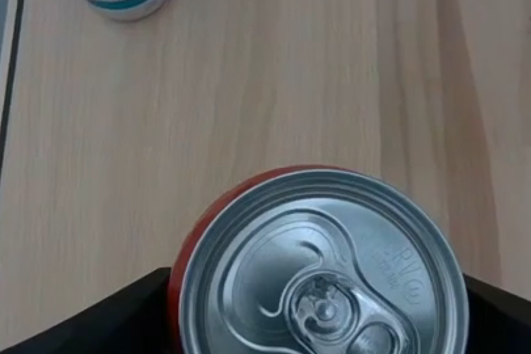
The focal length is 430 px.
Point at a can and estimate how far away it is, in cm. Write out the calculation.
Position in the image: (319, 307)
Opposite edges: (169, 308), (467, 308)
Size in pixels = 467 - 169 = 298 px
Physical size ≈ 5.9 cm
Distance = focal length × physical size / size in pixels = 430 × 5.9 / 298 = 8.5 cm
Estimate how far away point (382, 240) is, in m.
0.085
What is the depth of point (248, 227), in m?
0.084
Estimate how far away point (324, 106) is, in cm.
21.6
